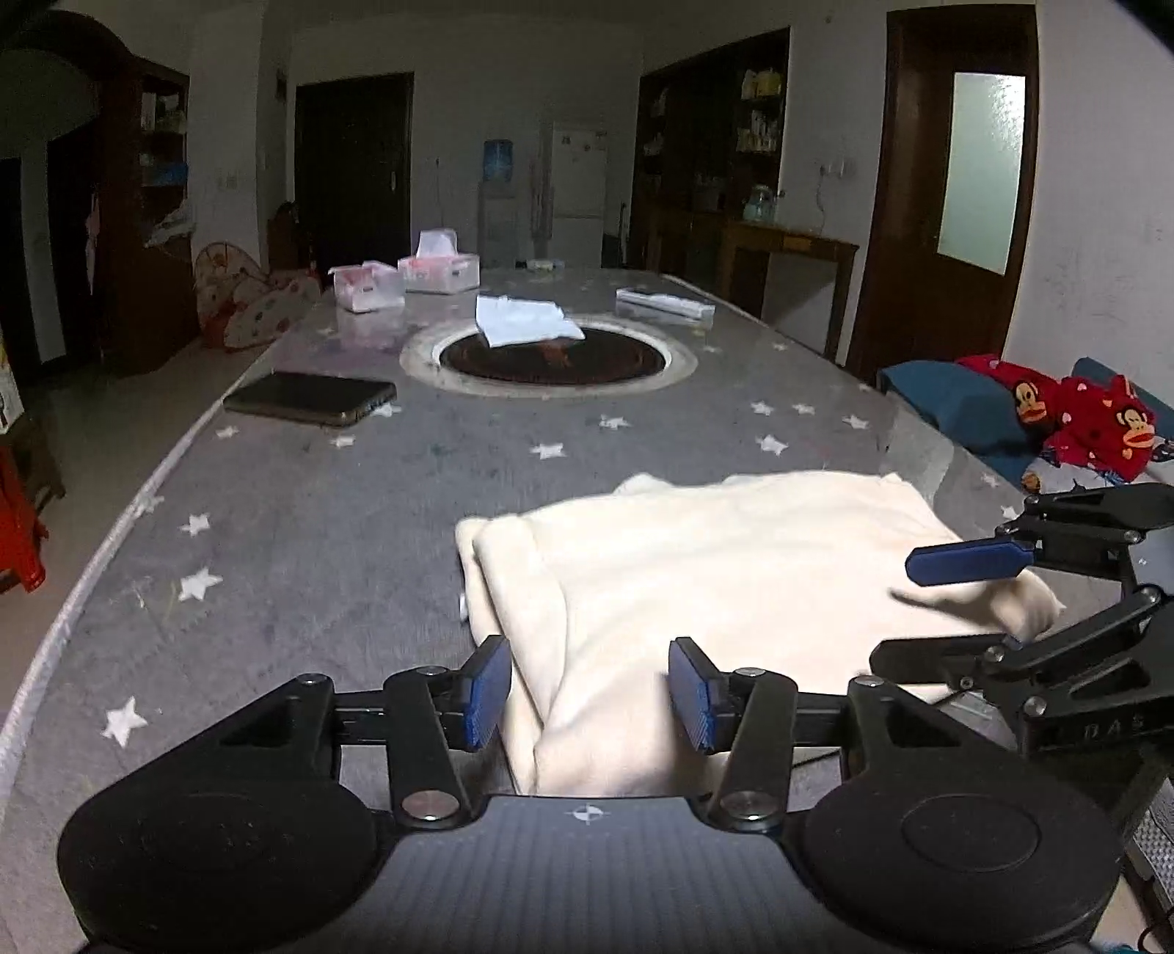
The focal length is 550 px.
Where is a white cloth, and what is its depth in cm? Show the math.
Pixel: (525, 326)
Opposite edges: (474, 321), (576, 323)
Span in pixels = sqrt((576 - 474)^2 + (323 - 321)^2) = 102 px
True span ≈ 12.7 cm
Depth = focal length * true span / span in pixels = 550 * 12.7 / 102 = 68.5 cm
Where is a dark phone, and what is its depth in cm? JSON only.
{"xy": [308, 396], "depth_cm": 41.6}
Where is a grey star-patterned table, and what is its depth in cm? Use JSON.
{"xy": [330, 529], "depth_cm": 27.8}
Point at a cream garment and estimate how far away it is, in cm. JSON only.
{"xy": [734, 573], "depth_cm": 22.7}
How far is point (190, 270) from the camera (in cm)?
286.5
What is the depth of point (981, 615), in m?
0.209
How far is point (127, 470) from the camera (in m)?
1.594
